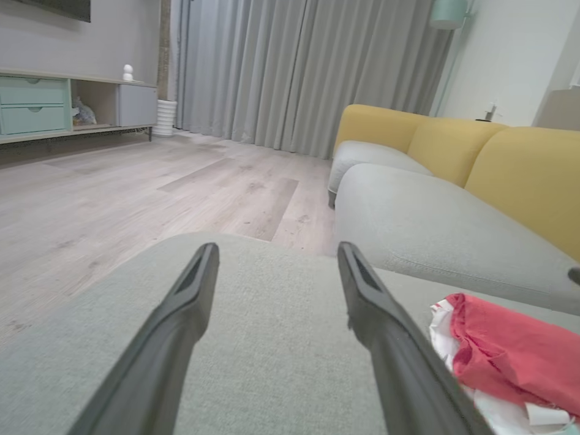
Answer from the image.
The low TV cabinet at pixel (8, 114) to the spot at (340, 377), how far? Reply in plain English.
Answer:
My estimate is 79 inches.
